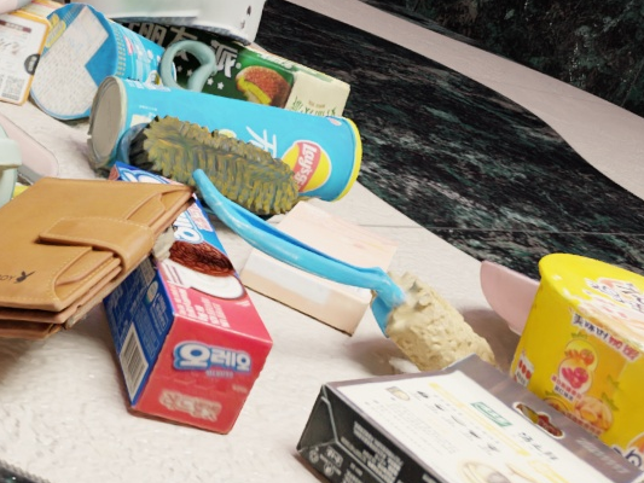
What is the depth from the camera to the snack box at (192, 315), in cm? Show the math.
Edge pixels: (142, 262), (231, 430)
Physical size across the view: about 10.6 cm
Size in pixels = sqrt((231 - 142)^2 + (430 - 262)^2) = 190 px
Focal length: about 1110 px
Distance = focal length * physical size / size in pixels = 1110 * 10.6 / 190 = 61.9 cm
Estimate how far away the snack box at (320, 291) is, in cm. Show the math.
Edge pixels: (249, 253), (368, 310)
Physical size across the view: about 9.4 cm
Size in pixels = sqrt((368 - 249)^2 + (310 - 253)^2) = 132 px
Distance = focal length * physical size / size in pixels = 1110 * 9.4 / 132 = 79.0 cm
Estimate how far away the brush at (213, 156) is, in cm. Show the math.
Edge pixels: (129, 130), (301, 199)
Physical size across the view: about 13.4 cm
Size in pixels = sqrt((301 - 129)^2 + (199 - 130)^2) = 185 px
Distance = focal length * physical size / size in pixels = 1110 * 13.4 / 185 = 80.4 cm
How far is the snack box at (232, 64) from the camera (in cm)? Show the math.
Edge pixels: (124, 24), (350, 86)
Physical size across the view: about 23.5 cm
Size in pixels = sqrt((350 - 124)^2 + (86 - 24)^2) = 234 px
Distance = focal length * physical size / size in pixels = 1110 * 23.5 / 234 = 111.5 cm
